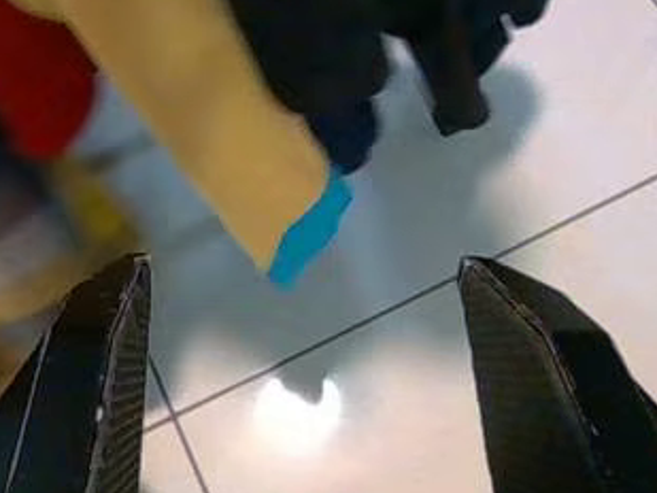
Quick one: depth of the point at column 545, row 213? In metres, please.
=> 0.805 metres.
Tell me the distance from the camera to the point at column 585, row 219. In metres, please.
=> 0.807 metres.
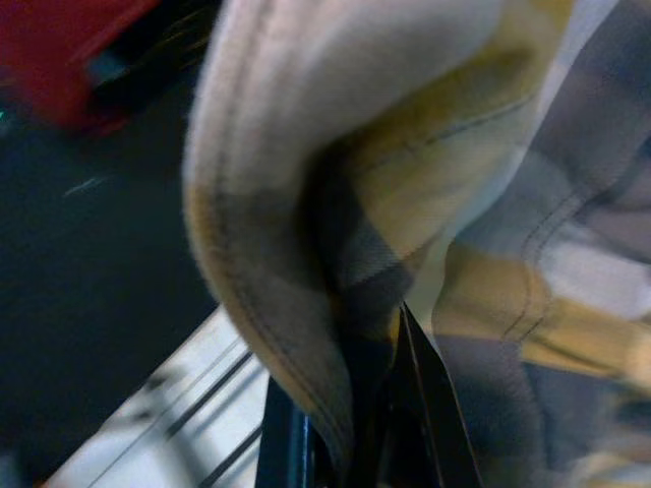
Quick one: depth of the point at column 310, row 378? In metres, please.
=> 0.062 metres.
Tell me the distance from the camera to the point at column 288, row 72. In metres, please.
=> 0.067 metres.
